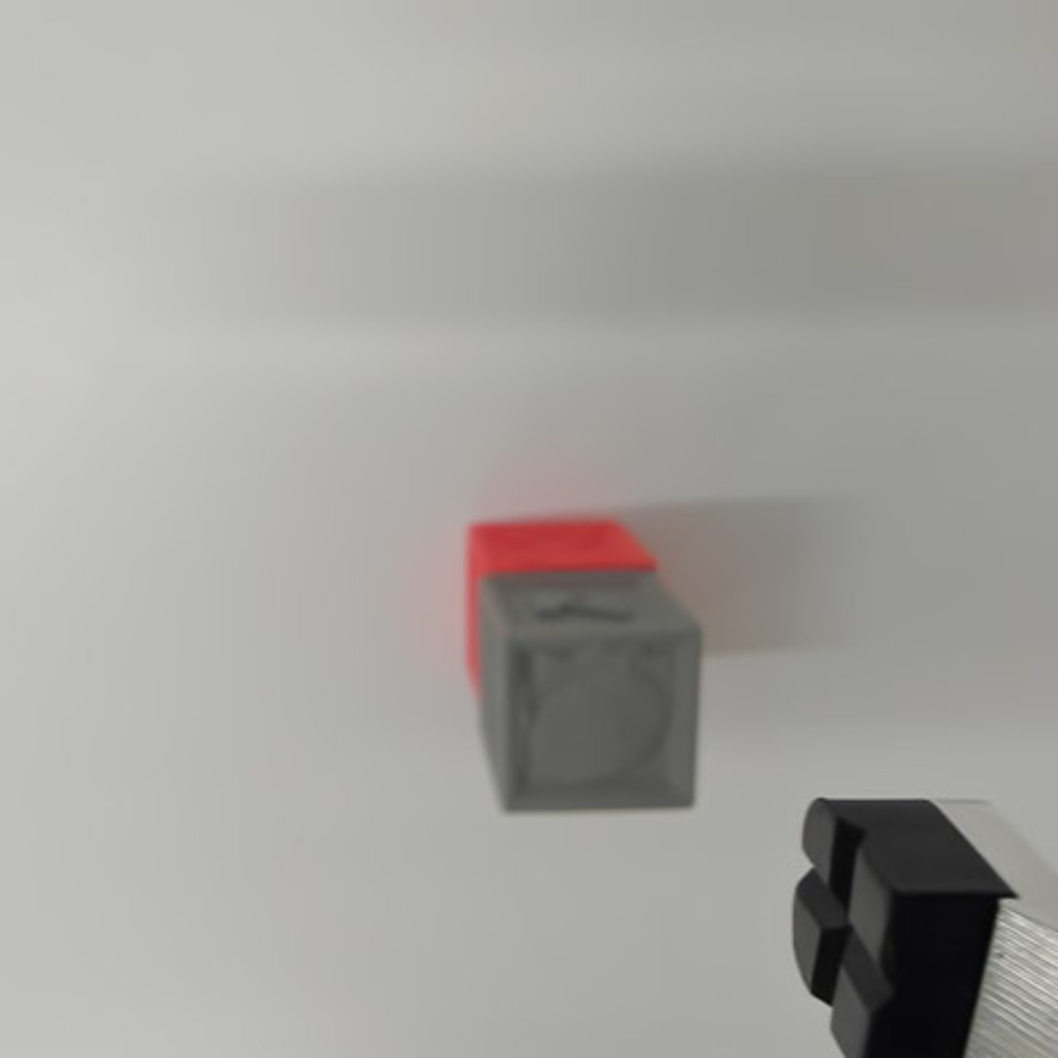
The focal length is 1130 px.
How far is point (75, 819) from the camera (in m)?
0.43
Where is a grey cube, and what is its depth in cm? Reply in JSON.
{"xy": [588, 653], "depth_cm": 31.0}
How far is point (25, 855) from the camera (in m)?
0.43
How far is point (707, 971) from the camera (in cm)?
45.3
